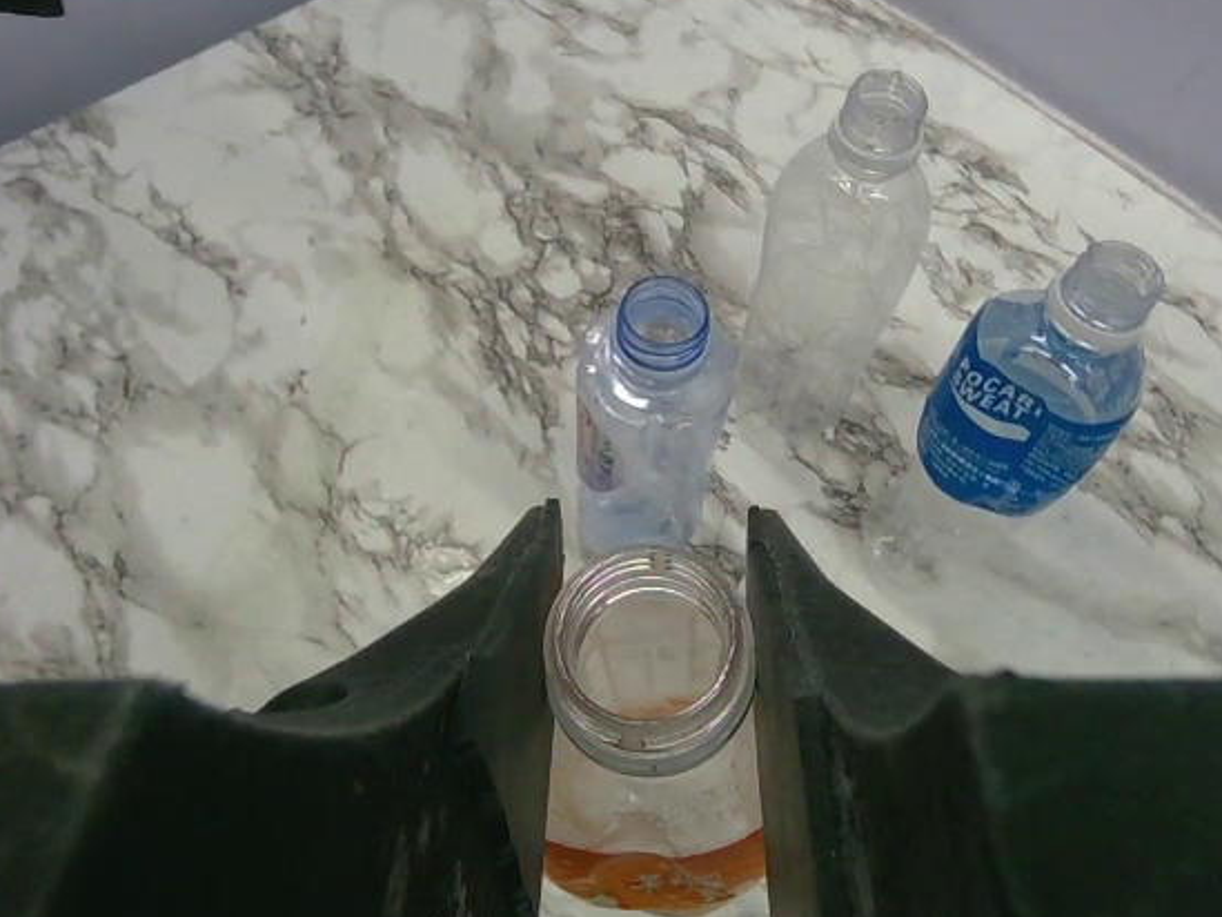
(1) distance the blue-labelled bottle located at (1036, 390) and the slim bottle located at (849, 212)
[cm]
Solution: 9 cm
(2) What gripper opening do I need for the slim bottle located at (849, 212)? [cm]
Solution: 6 cm
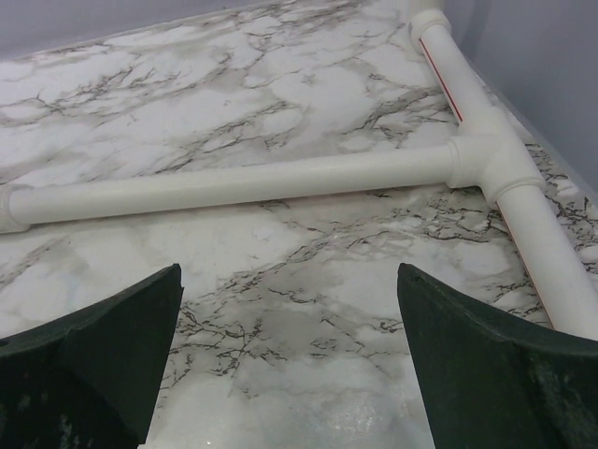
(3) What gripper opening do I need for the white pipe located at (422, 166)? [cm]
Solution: 2 cm
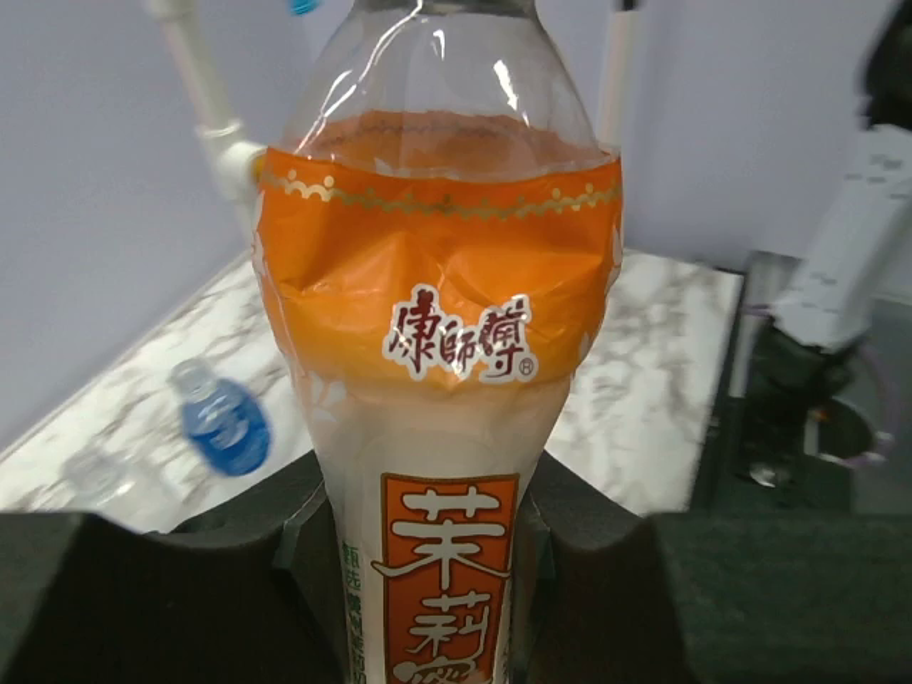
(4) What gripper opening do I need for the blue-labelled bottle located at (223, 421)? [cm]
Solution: 6 cm
